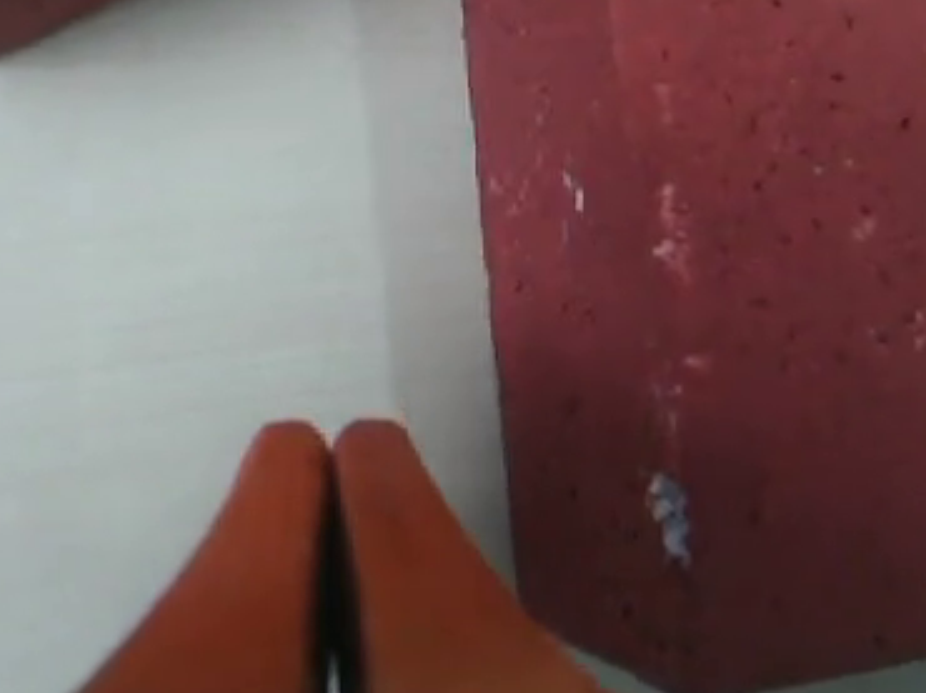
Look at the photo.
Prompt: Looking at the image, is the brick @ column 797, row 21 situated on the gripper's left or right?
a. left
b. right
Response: b. right

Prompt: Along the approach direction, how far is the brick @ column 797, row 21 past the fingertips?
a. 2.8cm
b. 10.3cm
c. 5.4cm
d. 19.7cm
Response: c. 5.4cm

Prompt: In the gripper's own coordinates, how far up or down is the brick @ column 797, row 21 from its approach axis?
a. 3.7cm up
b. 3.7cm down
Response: a. 3.7cm up

